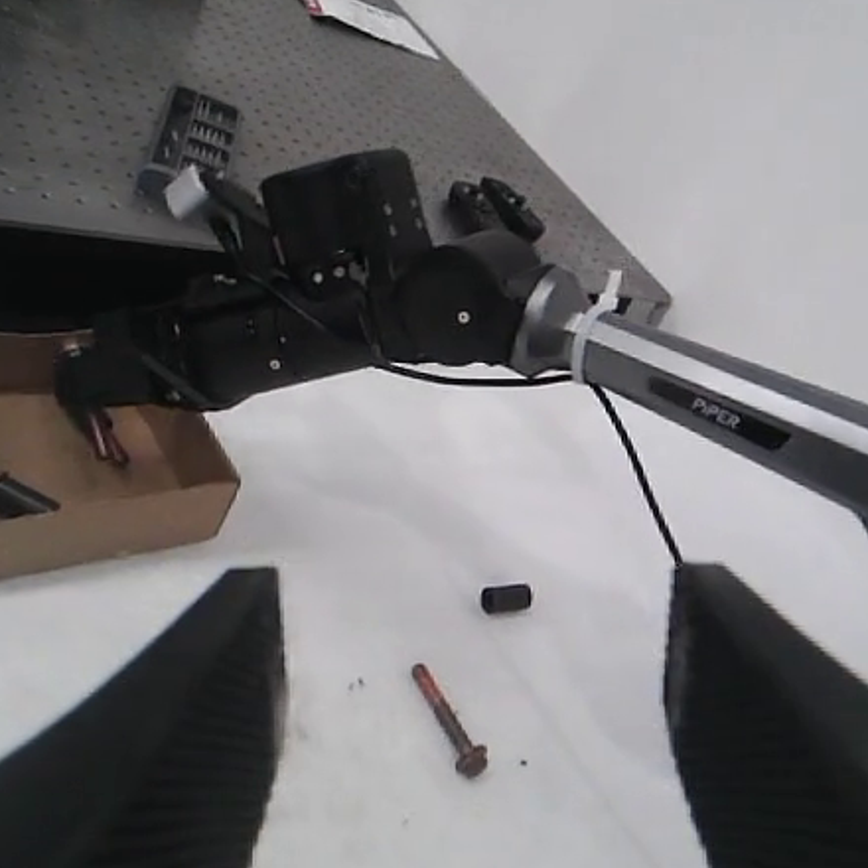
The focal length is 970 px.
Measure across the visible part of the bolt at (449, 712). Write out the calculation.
True size ≈ 7.1 cm
Endpoints: (429, 669), (478, 774)
Size in pixels = √((478 - 429)² + (774 - 669)²) = 116 px
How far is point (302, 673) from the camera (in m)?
0.55
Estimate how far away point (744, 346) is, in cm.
102.7
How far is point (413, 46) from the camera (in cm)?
138.5
